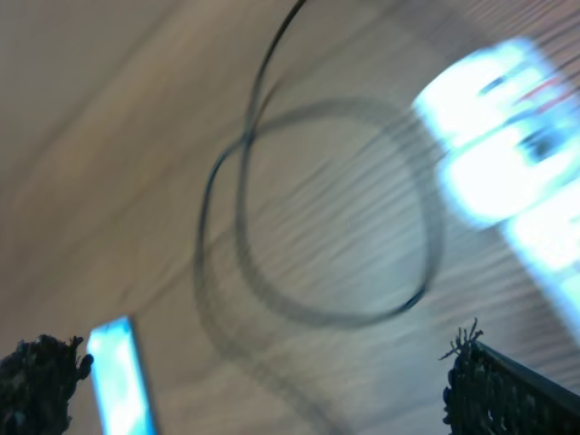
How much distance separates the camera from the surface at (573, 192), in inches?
9

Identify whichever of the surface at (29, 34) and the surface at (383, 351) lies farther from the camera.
surface at (29, 34)

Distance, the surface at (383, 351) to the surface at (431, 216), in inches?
4

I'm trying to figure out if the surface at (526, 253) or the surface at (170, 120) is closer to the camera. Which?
surface at (526, 253)

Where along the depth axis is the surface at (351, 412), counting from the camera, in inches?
12

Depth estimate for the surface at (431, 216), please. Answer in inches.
12

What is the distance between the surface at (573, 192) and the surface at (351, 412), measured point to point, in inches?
9

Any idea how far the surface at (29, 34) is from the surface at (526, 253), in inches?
20

